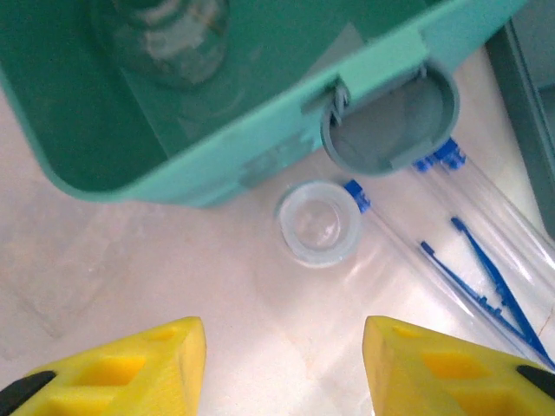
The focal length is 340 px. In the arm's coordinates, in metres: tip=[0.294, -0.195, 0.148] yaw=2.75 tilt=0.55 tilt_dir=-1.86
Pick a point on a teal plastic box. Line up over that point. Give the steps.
Teal plastic box: pixel (113, 136)
Where the gripper would land: (295, 280)
Offset right in the image ≈ -0.088 m
Offset up in the image ≈ 0.079 m
Image right, in the arm's axes = (cos(yaw), sin(yaw)) = (cos(2.75), sin(2.75)) = (-0.924, 0.382)
Image up, in the arm's axes = (-sin(yaw), cos(yaw)) = (-0.382, -0.924)
Move = offset right * image right + offset up * image up = -0.088 * (-0.924, 0.382) + 0.079 * (-0.382, -0.924) = (0.051, -0.107) m
New position = tip + move = (0.294, -0.195) + (0.051, -0.107) = (0.345, -0.302) m
Length of the move = sqrt(0.051^2 + (-0.107)^2) = 0.119 m
Lined up before moving (within 0.02 m)? 0.119 >= 0.02, so no
